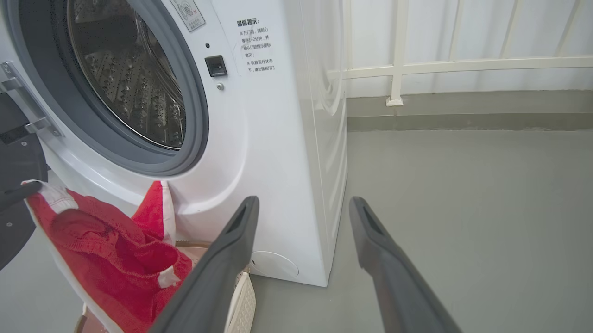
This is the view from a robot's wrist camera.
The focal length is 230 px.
Prompt: How much is the distance from the spot at (110, 184) to the spot at (231, 255)?
(a) 93.3 cm
(b) 55.0 cm
(c) 32.4 cm
(d) 19.1 cm
Response: b

Prompt: Range to the spot at (515, 293)?
(a) 155.7 cm
(b) 21.5 cm
(c) 80.5 cm
(d) 41.6 cm
Response: d

Prompt: Tell me how far into the scene the spot at (231, 255) sits, measured from the camera.
(a) 1.7 cm
(b) 7.7 cm
(c) 3.6 cm
(d) 16.7 cm
Response: b

Prompt: What depth would a depth sensor at the camera report for the spot at (123, 131)?
(a) 47.4 cm
(b) 4.9 cm
(c) 10.4 cm
(d) 22.2 cm
Response: a

Prompt: How far from the camera would you say the spot at (309, 79) is?
(a) 51.9 cm
(b) 27.6 cm
Response: b

Prompt: What depth does the camera see the spot at (260, 50) at?
(a) 32.4 cm
(b) 22.3 cm
Response: b

Prompt: Which object has the greater depth, the spot at (110, 184) or the spot at (53, 36)?
(a) the spot at (110, 184)
(b) the spot at (53, 36)
Response: a

